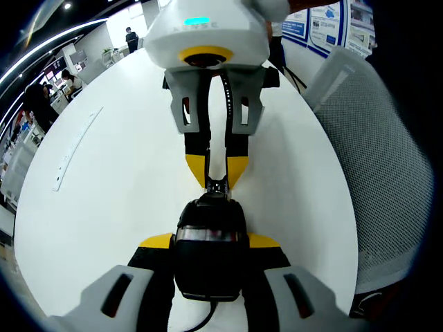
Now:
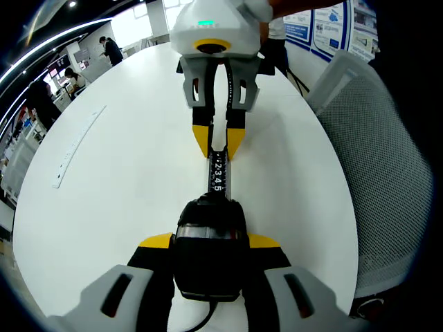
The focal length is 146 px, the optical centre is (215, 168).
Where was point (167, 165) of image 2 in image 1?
[165, 168]
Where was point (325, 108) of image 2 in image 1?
[323, 105]
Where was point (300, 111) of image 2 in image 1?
[297, 109]
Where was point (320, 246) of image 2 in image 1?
[320, 246]
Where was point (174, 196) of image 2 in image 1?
[173, 199]
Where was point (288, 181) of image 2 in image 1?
[287, 181]
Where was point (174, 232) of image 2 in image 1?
[174, 233]
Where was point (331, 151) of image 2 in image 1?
[329, 149]
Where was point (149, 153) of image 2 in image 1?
[146, 157]
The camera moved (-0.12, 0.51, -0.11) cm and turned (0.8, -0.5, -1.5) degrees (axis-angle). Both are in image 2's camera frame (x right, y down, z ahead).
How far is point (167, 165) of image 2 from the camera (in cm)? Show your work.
Match in image 1: (165, 168)
Lens distortion: small
With the camera's turn undone = (165, 168) rotated by (-0.8, 0.5, 1.5) degrees = (166, 169)
Parallax in y = 169 - 165 = 4 px, too small to triangulate
Depth ≈ 19.8 cm
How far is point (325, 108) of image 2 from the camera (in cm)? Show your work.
Match in image 1: (323, 105)
Lens distortion: too large to triangulate
Depth ≈ 25.5 cm
